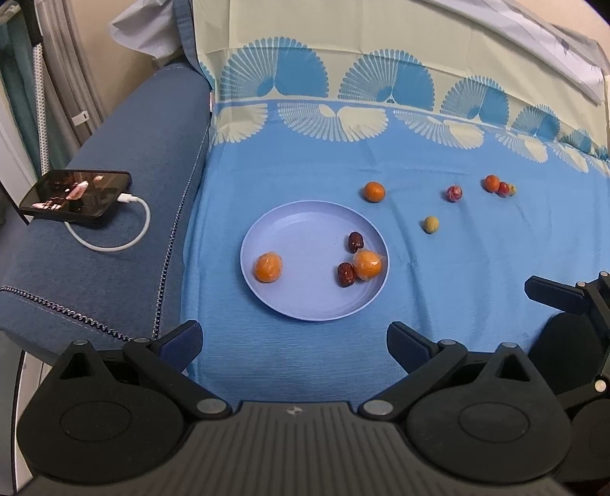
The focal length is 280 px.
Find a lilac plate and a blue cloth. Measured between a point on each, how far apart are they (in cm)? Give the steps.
Lilac plate: pixel (305, 305), depth ≈ 35.5 cm
Blue cloth: pixel (477, 267), depth ≈ 38.7 cm
Gap in the image plane ≈ 28.1 cm
Depth gap = 38.7 - 35.5 = 3.2 cm
Total distance = sqrt(gap in the image plane^2 + depth gap^2) = sqrt(28.1^2 + 3.2^2) = 28.3 cm
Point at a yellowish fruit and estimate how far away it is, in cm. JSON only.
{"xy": [431, 224], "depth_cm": 42.3}
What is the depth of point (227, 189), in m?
0.493
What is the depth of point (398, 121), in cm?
64.0
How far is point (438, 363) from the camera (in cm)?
7.9
